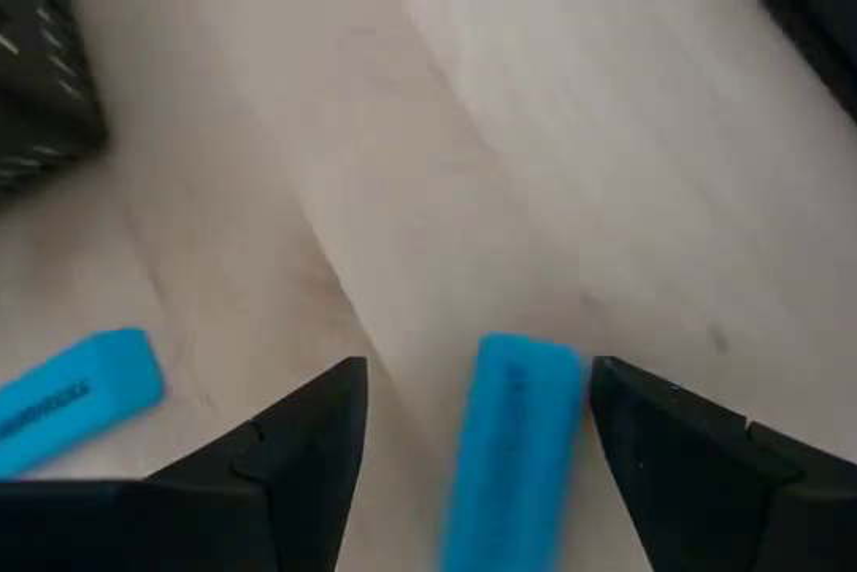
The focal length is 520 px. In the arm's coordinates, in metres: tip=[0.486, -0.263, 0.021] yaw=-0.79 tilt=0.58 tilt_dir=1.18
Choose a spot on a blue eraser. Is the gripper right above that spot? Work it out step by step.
Blue eraser: at (97, 383)
Going straight down, the gripper lands at: (481, 377)
Offset right in the picture: about -0.100 m
Offset up in the picture: about -0.002 m
Picture right, in the arm's axes = (cos(yaw), sin(yaw)) = (cos(-0.79), sin(-0.79)) = (0.704, -0.710)
Picture up, in the arm's axes = (-sin(yaw), cos(yaw)) = (0.710, 0.704)
Move = offset right * picture right + offset up * picture up = -0.100 * (0.704, -0.710) + (-0.002) * (0.710, 0.704) = (-0.072, 0.070) m
Goal = tip + move = (0.486, -0.263) + (-0.072, 0.070) = (0.414, -0.193) m
Distance to move = sqrt((-0.072)^2 + 0.070^2) = 0.100 m
Lined up (within 0.02 m)? 0.100 >= 0.02, so no
